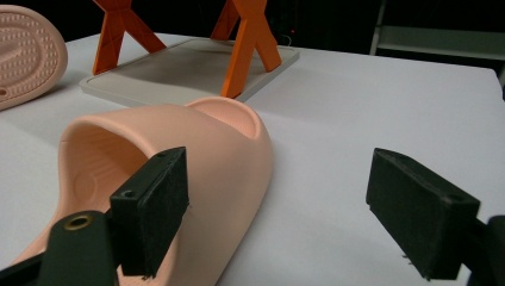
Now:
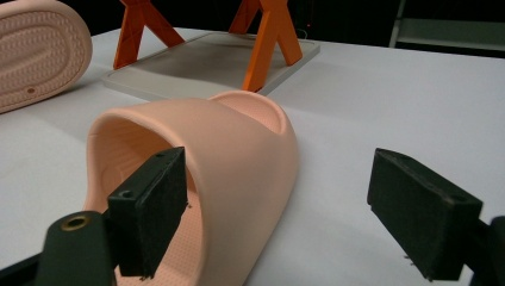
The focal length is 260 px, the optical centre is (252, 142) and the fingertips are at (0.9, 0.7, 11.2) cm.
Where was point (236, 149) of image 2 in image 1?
[208, 153]
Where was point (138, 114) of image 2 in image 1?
[110, 122]
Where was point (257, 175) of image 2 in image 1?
[229, 179]
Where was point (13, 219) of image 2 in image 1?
out of view
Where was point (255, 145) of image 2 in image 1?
[227, 150]
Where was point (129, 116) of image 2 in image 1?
[101, 123]
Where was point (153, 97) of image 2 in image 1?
[132, 103]
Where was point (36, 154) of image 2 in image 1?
[7, 161]
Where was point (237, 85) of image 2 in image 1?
[217, 91]
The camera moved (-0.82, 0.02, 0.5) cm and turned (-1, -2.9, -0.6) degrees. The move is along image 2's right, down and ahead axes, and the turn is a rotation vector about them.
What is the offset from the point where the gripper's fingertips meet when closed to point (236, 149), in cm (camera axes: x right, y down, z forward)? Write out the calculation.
Same point in image 1: (208, 153)
Lens distortion: small
Without the rotation = (208, 153) rotated by (1, 2.9, 0.6) degrees = (221, 148)
Parallax in x = 221 - 236 = -15 px
Pixels from centre = 221 - 252 = -31 px
Depth = (focal length * move right - pixels from centre * move ahead) / parallax = (260 * (-0.82) - (-31) * 0.5) / (-15) = (-213.2 - (-15.5)) / (-15) = -197.7 / (-15) = 13.2 cm
Right of the camera = (x - centre x) * depth / focal length = (236 - 252) * 13.2 / 260 = -0.8 cm
Down from the camera = (y - centre y) * depth / focal length = (149 - 142) * 13.2 / 260 = 0.4 cm
From the fingertips = (right, down, depth) - fingertips = (-0.8, 0.4, 13.2) - (0.9, 0.7, 11.2) = (-1.7, -0.3, 2.0) cm
If I closed now, would that point be between the fingertips? no
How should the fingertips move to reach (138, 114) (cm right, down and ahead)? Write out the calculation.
Same point in image 1: (110, 122)
Lens distortion: small, but the point shifts too little to triangulate reliably
Depth by eye ~ 12.4 cm
Right of the camera = (x - centre x) * depth / focal length = (138 - 252) * 12.4 / 260 = -5.4 cm
Down from the camera = (y - centre y) * depth / focal length = (114 - 142) * 12.4 / 260 = -1.3 cm
From the fingertips = (right, down, depth) - fingertips = (-5.4, -1.3, 12.4) - (0.9, 0.7, 11.2) = (-6.3, -2.0, 1.2) cm
If I closed now, would that point be between the fingertips? no
